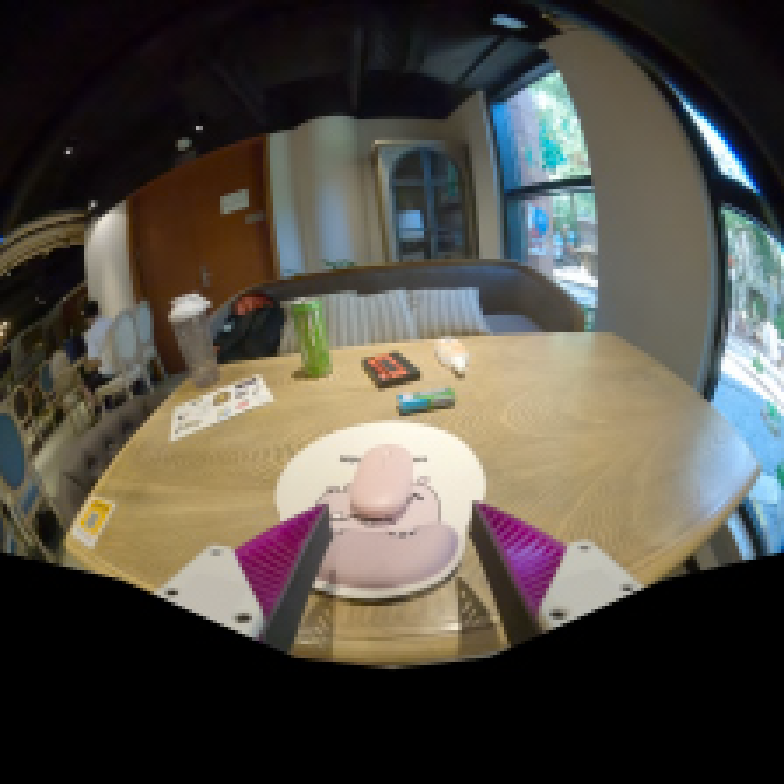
Q1. Planning a pinch grasp on the mouse at pixel 383,484: how wide is it?
1) 1.3 inches
2) 3.9 inches
3) 0.8 inches
4) 2.2 inches
A1. 4)

